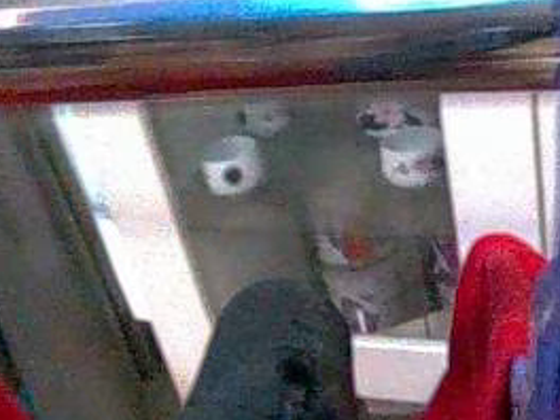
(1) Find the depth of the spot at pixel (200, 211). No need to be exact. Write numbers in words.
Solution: Eight hundred sixty-six millimetres
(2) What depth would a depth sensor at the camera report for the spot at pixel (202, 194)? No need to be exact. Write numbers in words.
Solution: Eight hundred sixty-four millimetres
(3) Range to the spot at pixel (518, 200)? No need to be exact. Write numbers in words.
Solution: Six hundred fifty-one millimetres
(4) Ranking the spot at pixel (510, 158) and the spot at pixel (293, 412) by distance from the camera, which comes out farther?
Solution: The spot at pixel (510, 158)
